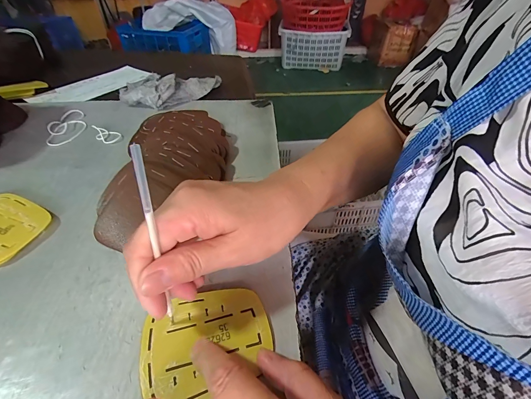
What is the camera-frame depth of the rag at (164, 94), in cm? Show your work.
Edges: (119, 90), (218, 86)
Actual span parallel to the image plane ≈ 16.7 cm
Span in the image = √((218 − 119)² + (90 − 86)²) = 99 px
Focal length ≈ 280 px
Depth = focal length × actual span ÷ span in the image = 280 × 16.7 ÷ 99 = 47.2 cm
